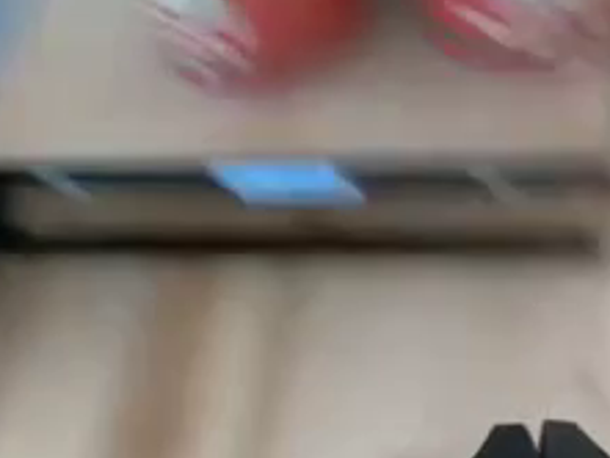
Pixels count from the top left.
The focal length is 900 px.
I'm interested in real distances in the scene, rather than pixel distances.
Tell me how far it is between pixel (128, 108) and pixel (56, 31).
Estimated: 1.9 inches.
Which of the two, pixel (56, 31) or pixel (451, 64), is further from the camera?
pixel (56, 31)
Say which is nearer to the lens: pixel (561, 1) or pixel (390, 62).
Pixel (561, 1) is closest.
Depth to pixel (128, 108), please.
I'd estimate 11.2 inches.
